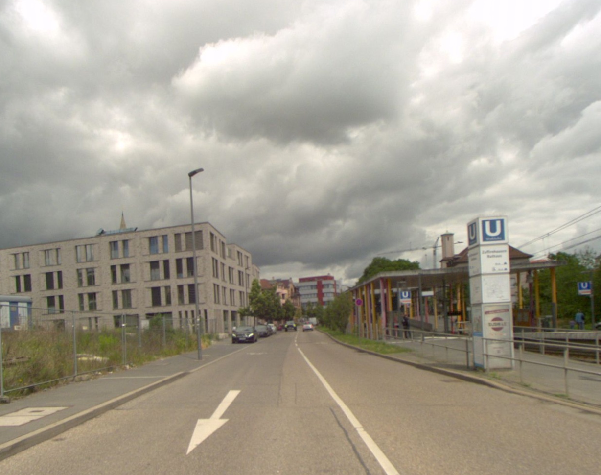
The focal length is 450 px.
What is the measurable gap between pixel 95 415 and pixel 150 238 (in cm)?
5346

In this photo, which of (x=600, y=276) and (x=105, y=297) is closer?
(x=600, y=276)

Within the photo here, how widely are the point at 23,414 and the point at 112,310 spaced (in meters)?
54.4

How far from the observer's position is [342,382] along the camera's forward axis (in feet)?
39.3

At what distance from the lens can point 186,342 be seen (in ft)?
79.1

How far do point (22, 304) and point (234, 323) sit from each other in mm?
41040

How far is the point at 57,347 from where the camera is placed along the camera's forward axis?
49.3 ft

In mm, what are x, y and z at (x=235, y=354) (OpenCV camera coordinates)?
(-3488, 6102, 22424)

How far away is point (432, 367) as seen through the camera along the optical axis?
14.5 m

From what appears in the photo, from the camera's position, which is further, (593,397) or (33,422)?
(593,397)

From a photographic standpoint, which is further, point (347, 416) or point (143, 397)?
point (143, 397)

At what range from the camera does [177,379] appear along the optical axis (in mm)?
12033

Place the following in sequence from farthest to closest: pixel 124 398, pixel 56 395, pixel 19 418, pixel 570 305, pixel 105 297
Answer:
pixel 105 297 → pixel 570 305 → pixel 56 395 → pixel 124 398 → pixel 19 418

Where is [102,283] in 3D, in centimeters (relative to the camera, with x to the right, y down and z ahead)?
(-2731, 612, 5839)

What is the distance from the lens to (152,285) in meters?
56.7

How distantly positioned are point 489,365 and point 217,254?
50.4 metres

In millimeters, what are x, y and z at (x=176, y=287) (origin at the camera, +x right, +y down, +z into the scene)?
(-16185, 6447, 55963)

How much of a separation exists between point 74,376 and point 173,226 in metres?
47.6

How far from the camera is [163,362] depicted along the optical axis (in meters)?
18.2

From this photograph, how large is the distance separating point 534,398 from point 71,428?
8861 millimetres

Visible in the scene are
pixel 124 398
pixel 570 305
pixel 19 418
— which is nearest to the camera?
pixel 19 418

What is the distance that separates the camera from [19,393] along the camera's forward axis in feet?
27.8

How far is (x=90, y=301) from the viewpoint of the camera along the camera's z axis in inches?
2300
